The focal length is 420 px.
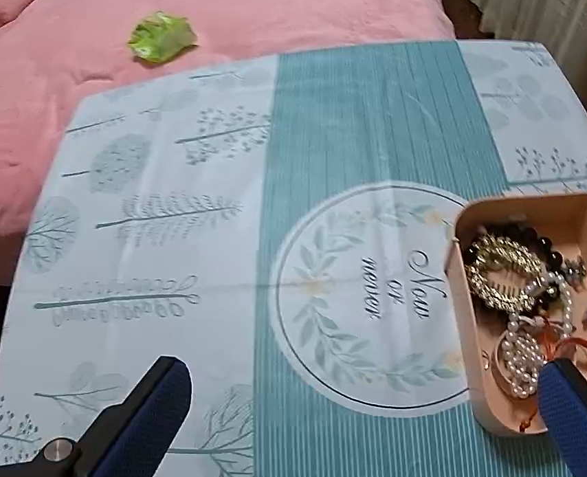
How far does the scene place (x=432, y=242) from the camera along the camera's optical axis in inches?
13.43

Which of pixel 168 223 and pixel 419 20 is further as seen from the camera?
pixel 419 20

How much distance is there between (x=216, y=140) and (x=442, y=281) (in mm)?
276

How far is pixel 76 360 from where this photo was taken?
1.114 ft

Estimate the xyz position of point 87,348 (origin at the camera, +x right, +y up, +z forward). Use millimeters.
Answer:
(-190, -97, 344)

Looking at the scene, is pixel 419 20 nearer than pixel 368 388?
No

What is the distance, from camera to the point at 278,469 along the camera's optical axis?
10.59 inches

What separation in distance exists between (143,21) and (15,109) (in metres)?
0.392

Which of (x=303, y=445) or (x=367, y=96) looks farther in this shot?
(x=367, y=96)

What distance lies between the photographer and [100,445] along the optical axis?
3.07 inches

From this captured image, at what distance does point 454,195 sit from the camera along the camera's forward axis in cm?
36.1

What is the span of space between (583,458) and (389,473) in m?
0.215

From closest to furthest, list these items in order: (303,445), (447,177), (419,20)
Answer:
1. (303,445)
2. (447,177)
3. (419,20)

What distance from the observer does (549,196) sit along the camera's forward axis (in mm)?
289

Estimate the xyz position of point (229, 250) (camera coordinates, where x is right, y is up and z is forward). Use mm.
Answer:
(-57, -10, 370)

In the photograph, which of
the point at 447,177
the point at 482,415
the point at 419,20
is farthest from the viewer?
the point at 419,20

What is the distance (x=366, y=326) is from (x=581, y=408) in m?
0.240

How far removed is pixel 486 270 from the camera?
1.032 ft

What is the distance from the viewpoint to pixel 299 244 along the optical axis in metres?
0.361

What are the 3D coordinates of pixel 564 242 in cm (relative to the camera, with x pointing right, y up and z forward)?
(23.4, -0.3, 31.3)

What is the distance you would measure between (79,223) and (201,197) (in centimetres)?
14.8

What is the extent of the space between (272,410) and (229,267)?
12.8 cm

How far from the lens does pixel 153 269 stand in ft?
1.226
